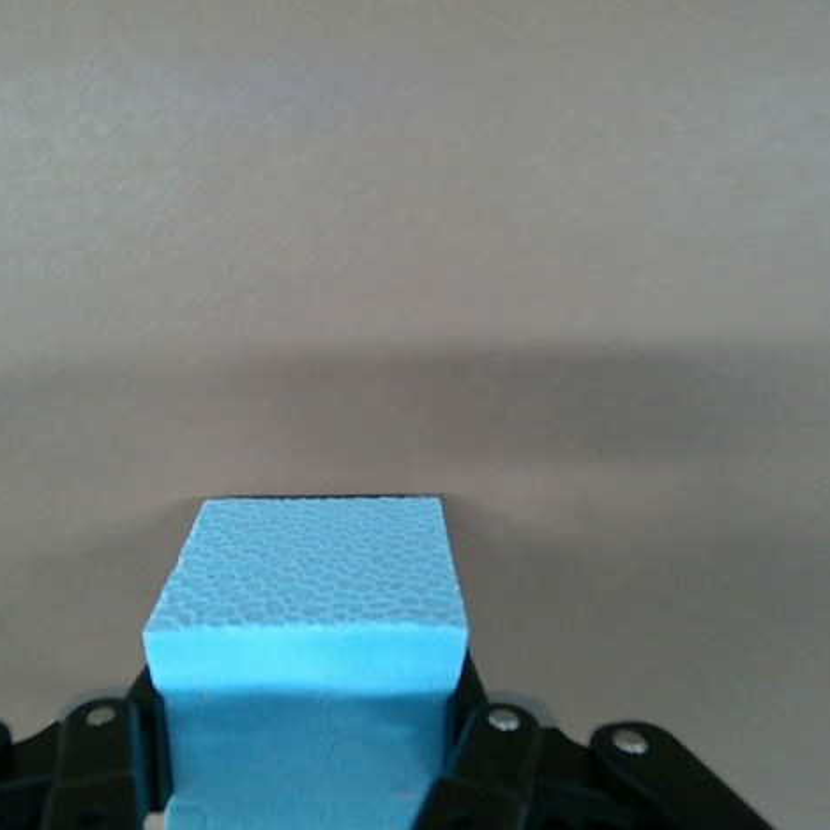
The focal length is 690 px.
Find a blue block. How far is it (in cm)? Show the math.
Position in the image: (304, 636)
Opposite edges: (149, 664), (461, 664)
Apparent size = 461 - 149 = 312 px
Actual size ≈ 5.6 cm
Distance from the camera = focal length · actual size / apparent size = 690 · 5.6 / 312 = 12.4 cm
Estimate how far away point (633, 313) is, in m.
0.17
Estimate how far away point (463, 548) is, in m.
0.18
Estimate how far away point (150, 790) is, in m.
0.12
